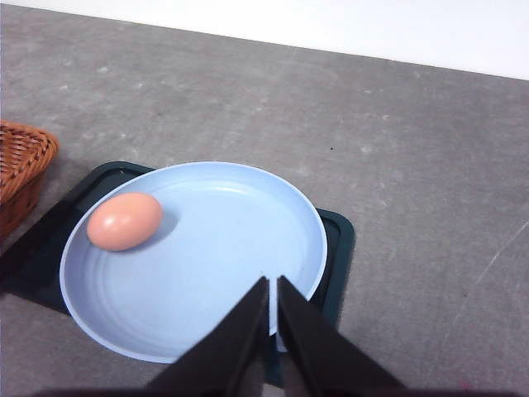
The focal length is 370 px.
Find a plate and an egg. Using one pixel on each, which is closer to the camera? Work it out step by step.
Plate: at (237, 225), depth ≈ 33.3 cm
Egg: at (127, 218), depth ≈ 28.8 cm
Comparison: 28.8 < 33.3
Answer: egg
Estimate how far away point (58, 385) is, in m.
0.238
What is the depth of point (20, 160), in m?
0.358
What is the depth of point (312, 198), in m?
0.377
